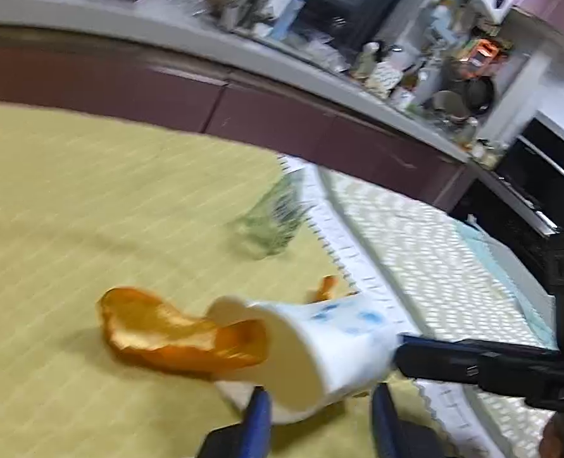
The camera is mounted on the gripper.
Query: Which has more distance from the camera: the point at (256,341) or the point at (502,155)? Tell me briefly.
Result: The point at (502,155).
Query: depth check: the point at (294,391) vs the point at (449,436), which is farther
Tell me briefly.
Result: That's the point at (449,436).
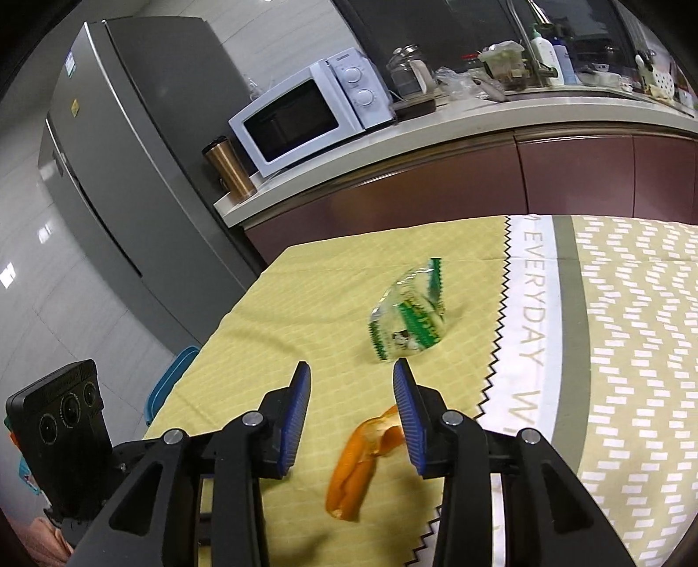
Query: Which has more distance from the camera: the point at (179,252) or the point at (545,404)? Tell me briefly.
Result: The point at (179,252).
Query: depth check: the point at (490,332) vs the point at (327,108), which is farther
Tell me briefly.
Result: That's the point at (327,108).
